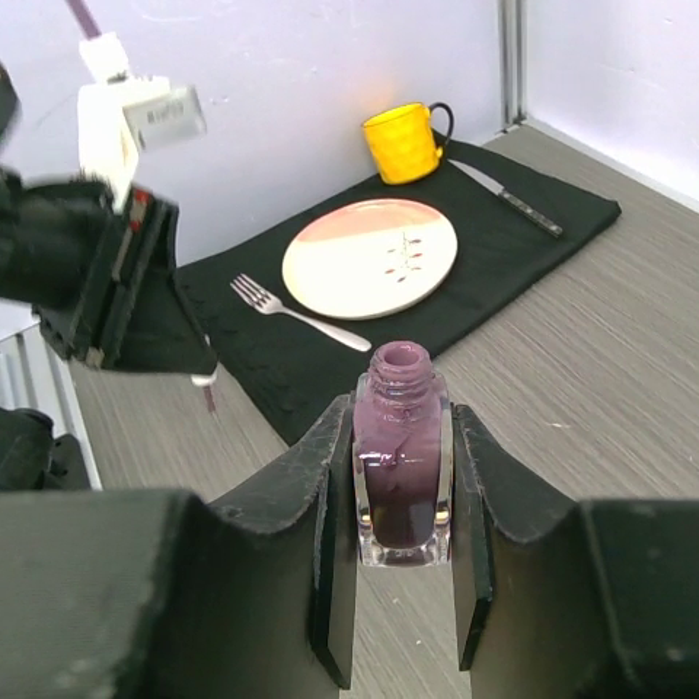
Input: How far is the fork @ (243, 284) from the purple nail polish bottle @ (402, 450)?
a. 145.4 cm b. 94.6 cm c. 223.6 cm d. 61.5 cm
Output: d
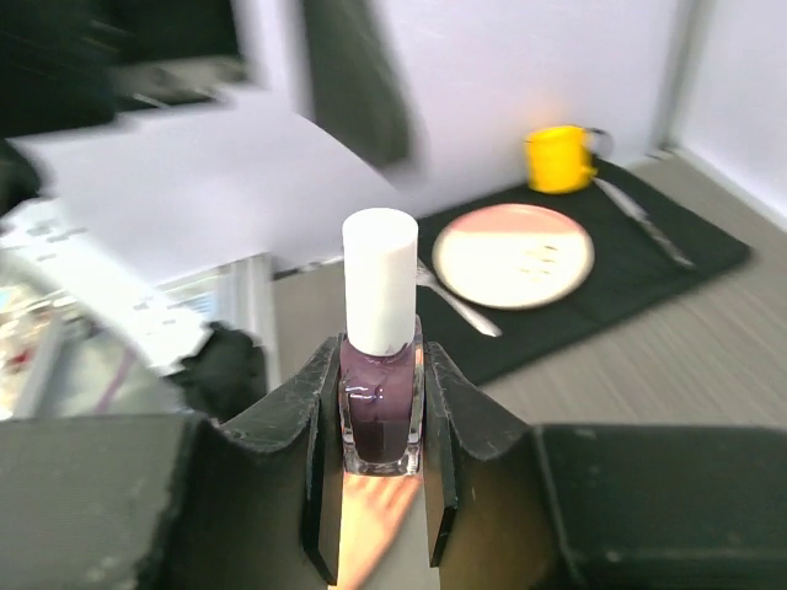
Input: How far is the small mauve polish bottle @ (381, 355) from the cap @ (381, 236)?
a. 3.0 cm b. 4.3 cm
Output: a
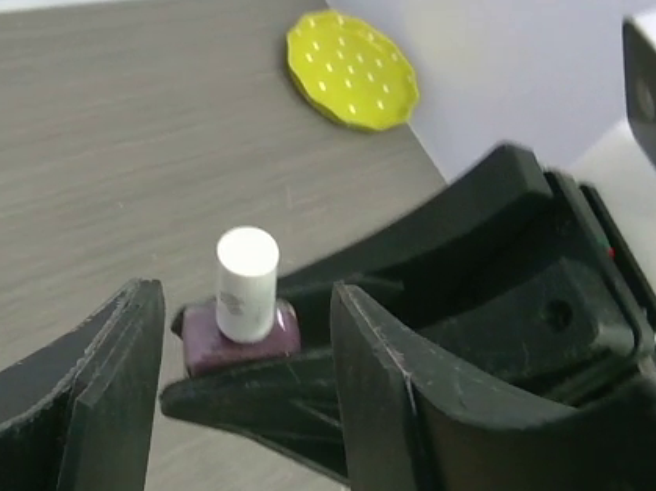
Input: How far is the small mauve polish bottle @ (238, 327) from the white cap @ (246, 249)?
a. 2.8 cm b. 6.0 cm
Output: a
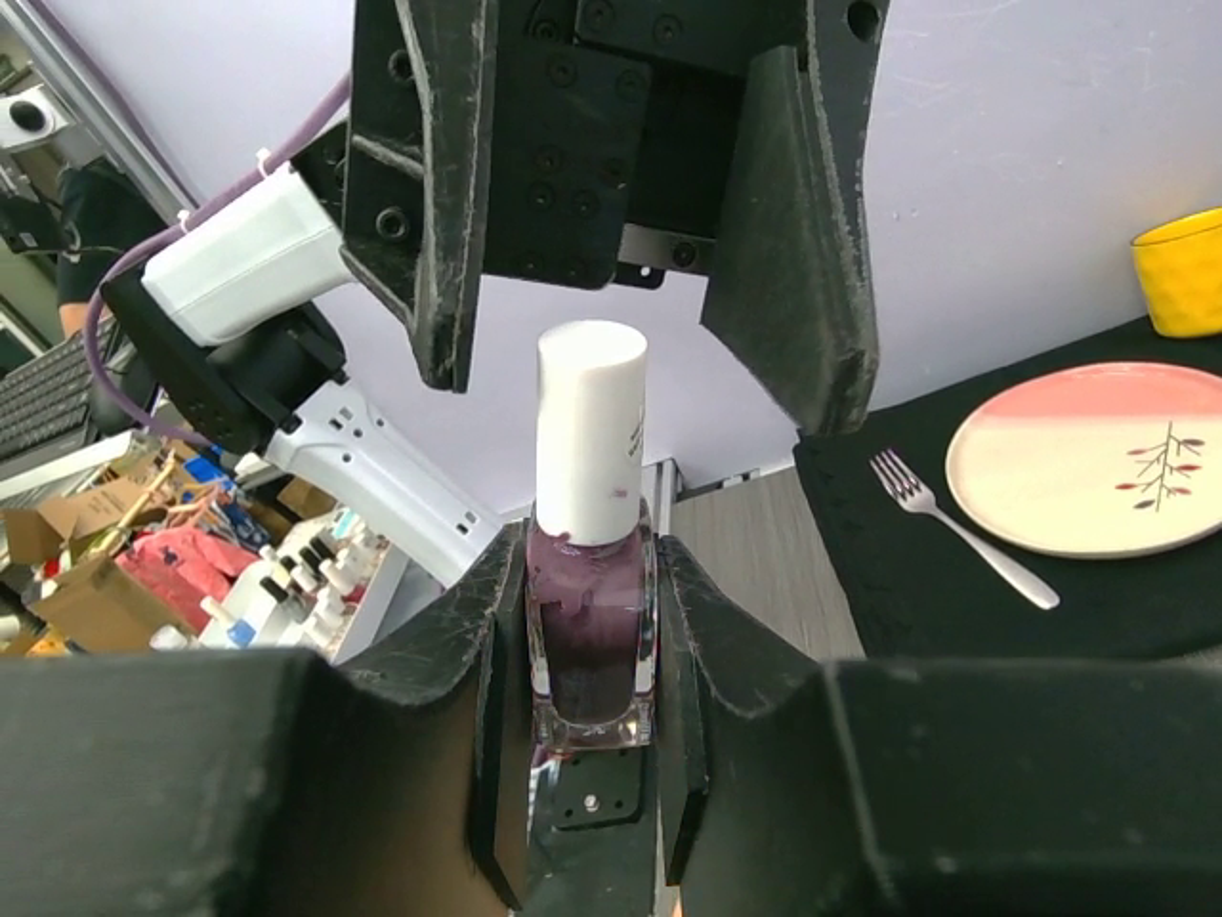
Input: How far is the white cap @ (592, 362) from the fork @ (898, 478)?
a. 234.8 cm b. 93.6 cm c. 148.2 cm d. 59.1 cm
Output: d
